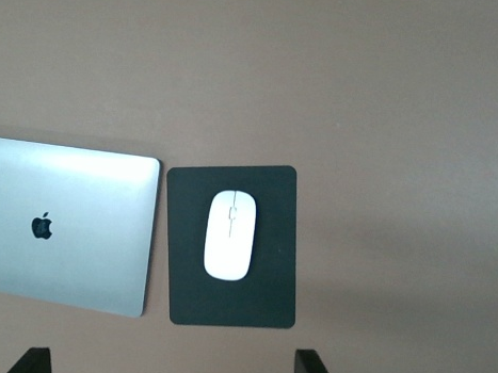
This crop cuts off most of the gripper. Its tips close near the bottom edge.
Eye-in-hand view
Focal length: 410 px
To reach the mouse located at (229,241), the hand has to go right.
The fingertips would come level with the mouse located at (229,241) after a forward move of 35.7 cm.
